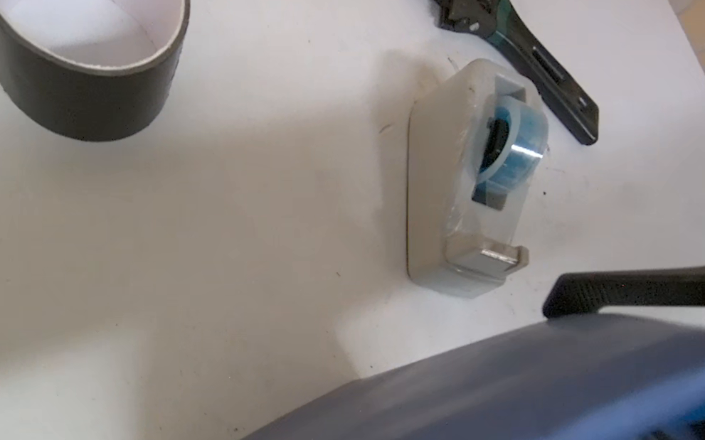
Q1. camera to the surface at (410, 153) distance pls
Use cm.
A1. That's 32 centimetres.

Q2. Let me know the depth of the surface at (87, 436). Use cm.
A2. The surface at (87, 436) sits about 17 centimetres away.

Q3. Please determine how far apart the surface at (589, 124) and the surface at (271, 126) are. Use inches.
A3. I'd say 10 inches.

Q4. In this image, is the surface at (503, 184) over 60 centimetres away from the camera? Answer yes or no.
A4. no

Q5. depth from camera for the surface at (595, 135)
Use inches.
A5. Close to 16 inches.

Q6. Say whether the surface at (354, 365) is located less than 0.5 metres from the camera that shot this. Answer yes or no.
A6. yes

